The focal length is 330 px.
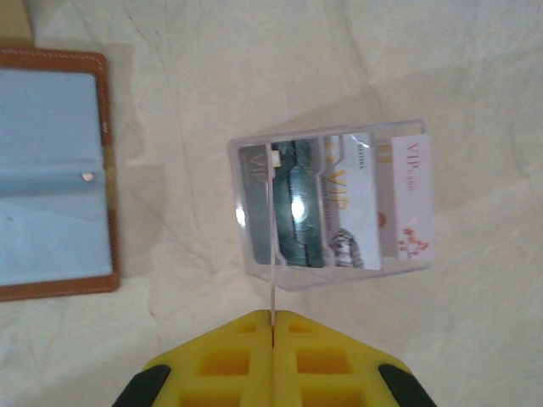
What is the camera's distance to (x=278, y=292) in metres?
0.273

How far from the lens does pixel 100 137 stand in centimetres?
21.5

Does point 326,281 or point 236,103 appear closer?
point 236,103

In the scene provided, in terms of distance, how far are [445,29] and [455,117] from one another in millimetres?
73

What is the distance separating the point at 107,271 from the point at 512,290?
0.386 m

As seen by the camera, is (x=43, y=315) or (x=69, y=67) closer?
(x=69, y=67)

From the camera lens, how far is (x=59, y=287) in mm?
222

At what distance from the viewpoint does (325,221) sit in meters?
0.237

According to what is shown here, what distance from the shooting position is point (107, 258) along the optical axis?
225mm

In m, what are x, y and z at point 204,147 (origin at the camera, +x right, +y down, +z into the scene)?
(-0.046, -0.041, 0.240)

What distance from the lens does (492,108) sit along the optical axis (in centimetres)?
30.1

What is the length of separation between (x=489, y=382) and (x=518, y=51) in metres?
0.337

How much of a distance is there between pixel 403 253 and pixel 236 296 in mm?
130

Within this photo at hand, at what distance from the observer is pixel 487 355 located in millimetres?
349

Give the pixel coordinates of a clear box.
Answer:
(299, 208)

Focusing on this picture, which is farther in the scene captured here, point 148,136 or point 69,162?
point 148,136

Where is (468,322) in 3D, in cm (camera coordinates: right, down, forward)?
(20.4, 12.0, 33.5)

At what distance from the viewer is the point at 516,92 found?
0.305 meters
